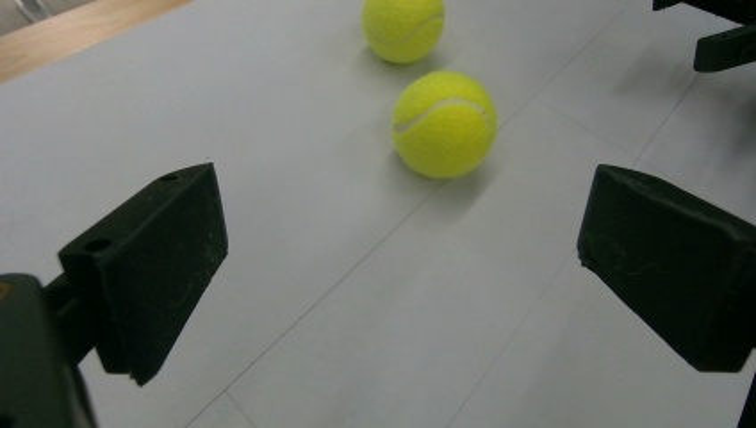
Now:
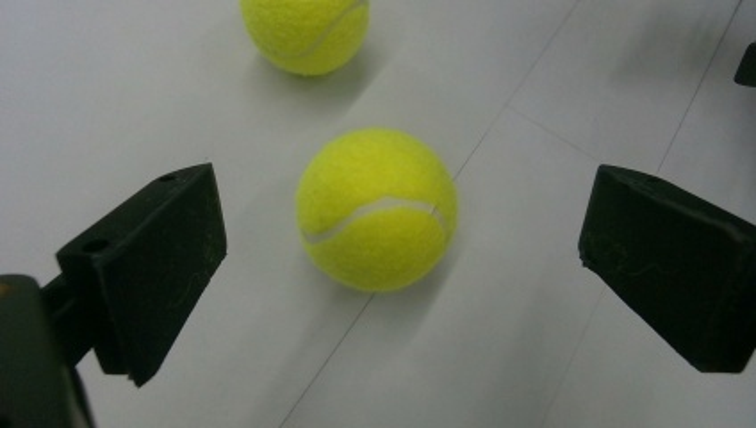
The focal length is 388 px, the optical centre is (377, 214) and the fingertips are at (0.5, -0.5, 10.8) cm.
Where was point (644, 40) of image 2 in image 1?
[638, 70]
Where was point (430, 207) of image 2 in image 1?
[480, 109]
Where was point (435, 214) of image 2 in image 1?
[483, 116]
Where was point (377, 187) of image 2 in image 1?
[449, 90]
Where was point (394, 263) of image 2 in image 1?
[456, 139]
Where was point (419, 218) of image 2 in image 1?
[474, 113]
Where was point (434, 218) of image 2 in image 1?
[482, 117]
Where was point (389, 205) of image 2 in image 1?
[455, 102]
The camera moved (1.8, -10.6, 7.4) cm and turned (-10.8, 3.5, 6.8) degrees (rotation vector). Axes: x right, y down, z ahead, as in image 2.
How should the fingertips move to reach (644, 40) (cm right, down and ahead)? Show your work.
In image 1: (638, 70)
Lens distortion: small
With the camera's turn undone = (638, 70) rotated by (10.8, -3.5, -6.8) degrees = (605, -44)
Parallax in y = -44 − 40 = -84 px
Pixels from centre = -44 − 214 = -258 px
Depth = (focal length × move down − pixels from centre × move ahead) ÷ parallax = (388 × (-10.6) − (-258) × 7.4) ÷ (-84) = (-4112.8 − (-1909.2)) ÷ (-84) = -2203.6 ÷ (-84) = 26.2 cm
Right of the camera ≈ 18.2 cm
Down from the camera ≈ -11.9 cm
Offset = (right, down, depth) − fingertips = (18.2, -11.9, 26.2) − (0.5, -0.5, 10.8) = (17.7, -11.4, 15.4) cm
Would the fingertips close on that exact spot? no
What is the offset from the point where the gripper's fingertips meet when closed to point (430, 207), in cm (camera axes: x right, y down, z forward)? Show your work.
In image 1: (480, 109)
Lens distortion: small
With the camera's turn undone = (480, 109) rotated by (10.8, -3.5, -6.8) degrees = (443, 16)
Parallax in y = 16 − 207 = -191 px
Pixels from centre = 16 − 214 = -198 px
Depth = (focal length × move down − pixels from centre × move ahead) ÷ parallax = (388 × (-10.6) − (-198) × 7.4) ÷ (-191) = (-4112.8 − (-1465.2)) ÷ (-191) = -2647.6 ÷ (-191) = 13.9 cm
Right of the camera = (x − centre x) × depth ÷ focal length = (430 − 377) × 13.9 ÷ 388 = 1.9 cm
Down from the camera = (y − centre y) × depth ÷ focal length = (207 − 214) × 13.9 ÷ 388 = -0.3 cm
Offset = (right, down, depth) − fingertips = (1.9, -0.3, 13.9) − (0.5, -0.5, 10.8) = (1.4, 0.2, 3.1) cm
Would the fingertips close on that exact spot? no
